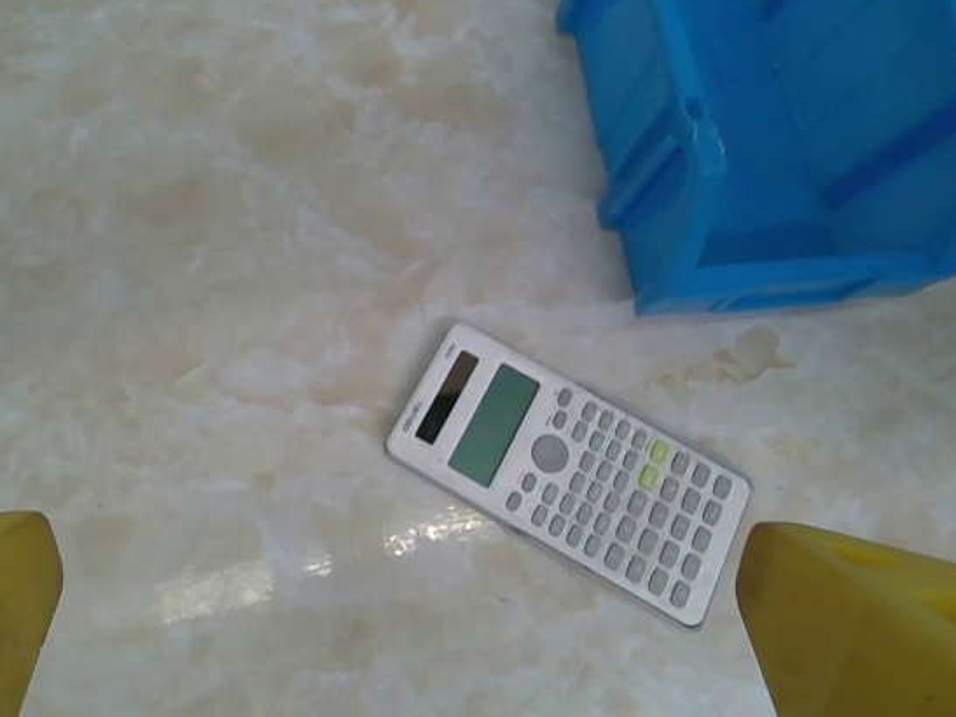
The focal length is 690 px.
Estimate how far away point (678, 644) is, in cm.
32.7
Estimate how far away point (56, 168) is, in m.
0.390
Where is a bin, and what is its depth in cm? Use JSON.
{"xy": [768, 25], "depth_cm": 44.3}
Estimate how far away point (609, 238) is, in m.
0.394
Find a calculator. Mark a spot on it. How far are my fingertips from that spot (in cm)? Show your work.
Where the fingertips would meet: at (399, 554), depth ≈ 9.4 cm
Calculator: at (532, 446), depth ≈ 33.9 cm
Forward = object depth - fingertip depth = 33.9 - 9.4 = 24.5 cm
Right of the fingertips ≈ 6.7 cm
Down from the fingertips ≈ 3.6 cm
Total distance = √(forward² + right² + down²) = √(24.5² + 6.7² + 3.6²) = 25.7 cm
